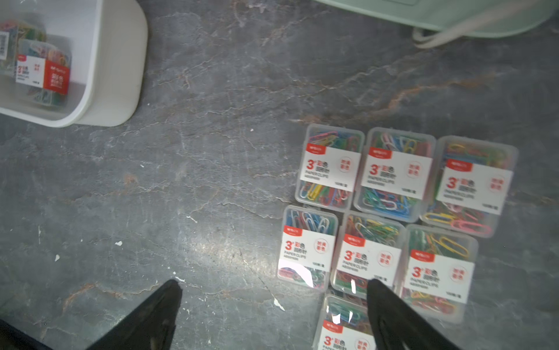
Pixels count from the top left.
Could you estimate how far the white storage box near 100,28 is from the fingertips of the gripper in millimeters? 244 mm
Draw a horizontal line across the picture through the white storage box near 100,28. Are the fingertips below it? yes
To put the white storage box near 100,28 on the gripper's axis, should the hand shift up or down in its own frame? up
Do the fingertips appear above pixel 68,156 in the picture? no
